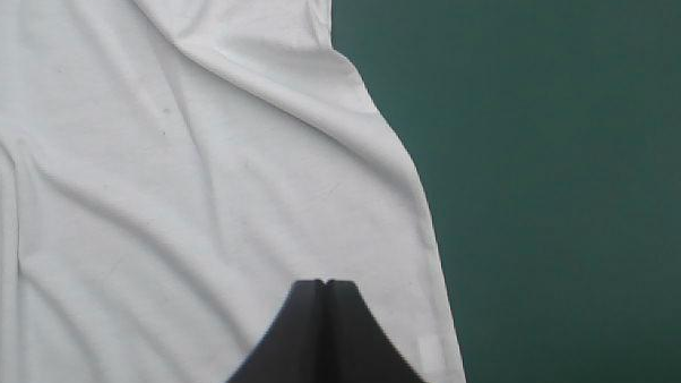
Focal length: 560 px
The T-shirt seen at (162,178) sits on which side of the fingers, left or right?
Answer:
left
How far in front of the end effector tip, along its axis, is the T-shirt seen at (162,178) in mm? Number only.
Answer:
216
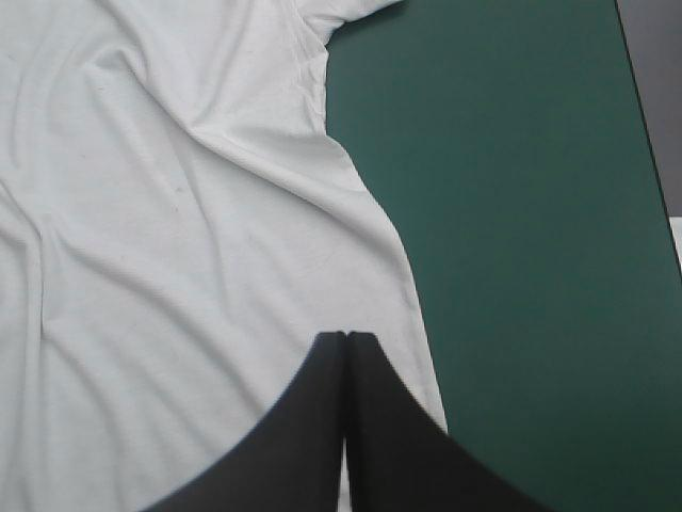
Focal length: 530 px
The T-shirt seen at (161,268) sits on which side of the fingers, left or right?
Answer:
left
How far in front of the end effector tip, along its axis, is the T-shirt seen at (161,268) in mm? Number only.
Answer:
223
